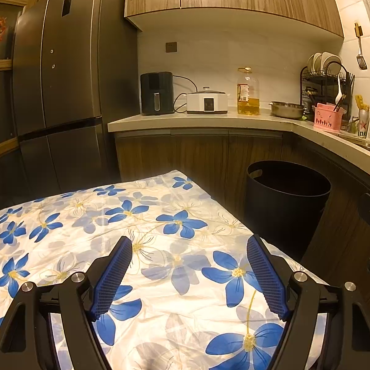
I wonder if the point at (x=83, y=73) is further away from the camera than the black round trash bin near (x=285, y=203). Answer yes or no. yes
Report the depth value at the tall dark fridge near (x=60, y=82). about 73.3 cm
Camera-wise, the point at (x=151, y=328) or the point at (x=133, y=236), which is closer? the point at (x=151, y=328)
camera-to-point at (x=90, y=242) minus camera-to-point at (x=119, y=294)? about 9.5 cm
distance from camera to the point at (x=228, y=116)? about 90.1 cm
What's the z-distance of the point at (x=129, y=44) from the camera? about 106.0 cm
